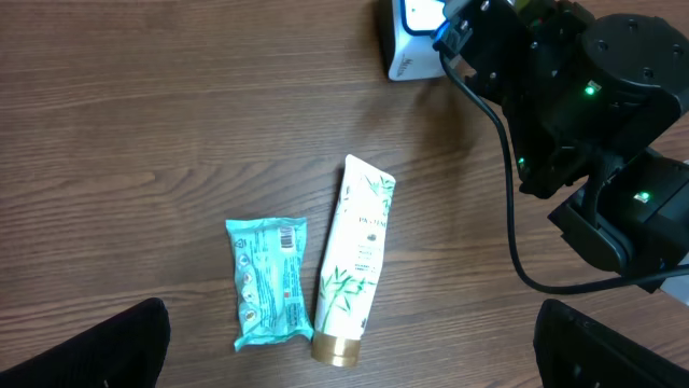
Question: Is the spot at (x=153, y=85) less than 22cm from the camera? (Y/N)
Answer: N.

Question: Depth reading at the spot at (x=55, y=365)?
Answer: 6.2cm.

Question: For my depth test, please say which of the spot at (x=573, y=124) and the spot at (x=252, y=249) is the farther object.
Answer: The spot at (x=252, y=249).

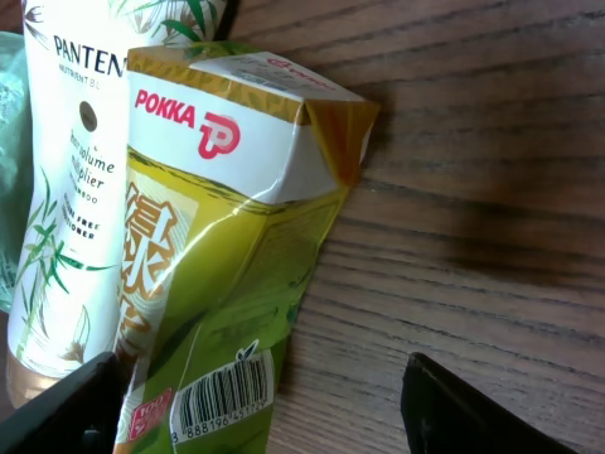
Question: Is the spot at (x=502, y=196) less than 8cm from the camera? (Y/N)
Answer: N.

Question: Depth reading at the spot at (x=310, y=245)?
Answer: 11.7cm.

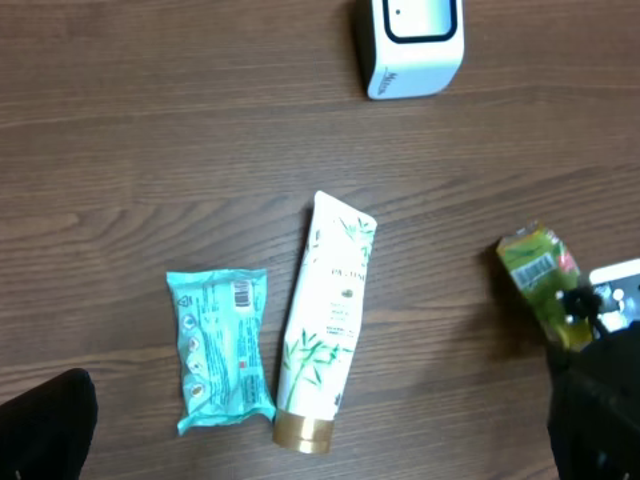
Question: Is the spot at (x=208, y=400) less than 20cm from the camera? (Y/N)
Answer: N.

Question: Depth reading at the spot at (x=14, y=39)?
Answer: 39.4cm.

